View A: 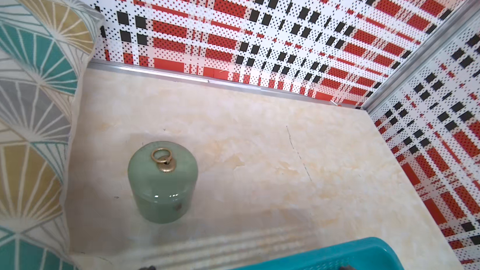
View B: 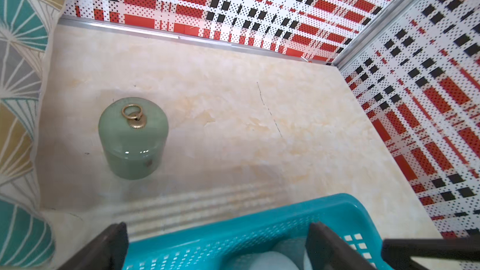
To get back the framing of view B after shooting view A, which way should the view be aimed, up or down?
Down
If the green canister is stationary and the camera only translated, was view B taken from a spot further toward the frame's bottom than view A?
Yes
